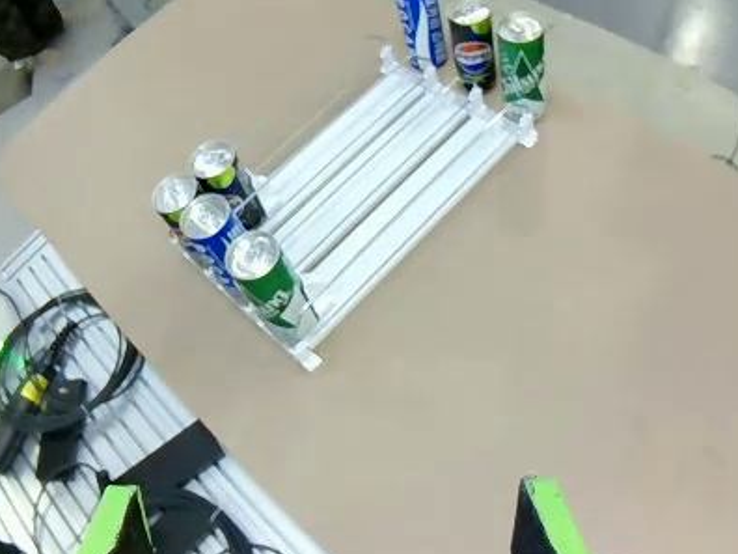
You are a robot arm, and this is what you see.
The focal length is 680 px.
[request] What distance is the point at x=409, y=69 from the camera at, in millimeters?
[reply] 869
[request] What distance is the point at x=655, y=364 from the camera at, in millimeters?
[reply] 611
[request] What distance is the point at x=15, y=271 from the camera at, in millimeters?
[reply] 1059
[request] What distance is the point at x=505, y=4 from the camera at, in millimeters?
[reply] 2253
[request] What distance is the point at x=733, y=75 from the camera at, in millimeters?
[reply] 1893
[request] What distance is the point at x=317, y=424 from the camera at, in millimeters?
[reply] 656
